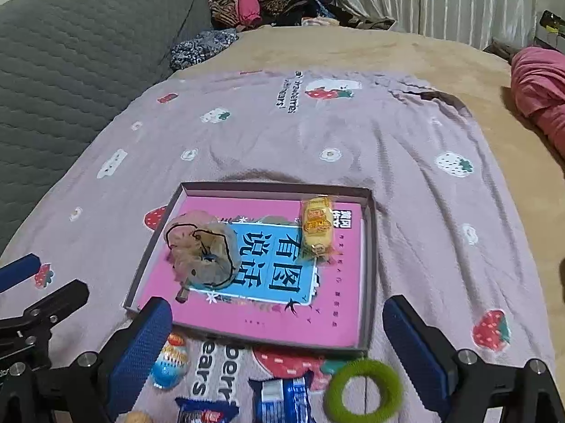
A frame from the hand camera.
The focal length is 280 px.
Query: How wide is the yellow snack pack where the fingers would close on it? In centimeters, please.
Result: 4.0 cm.
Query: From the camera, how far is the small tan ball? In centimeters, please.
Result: 22.1 cm.
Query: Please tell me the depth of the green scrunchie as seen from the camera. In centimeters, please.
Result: 24.4 cm.
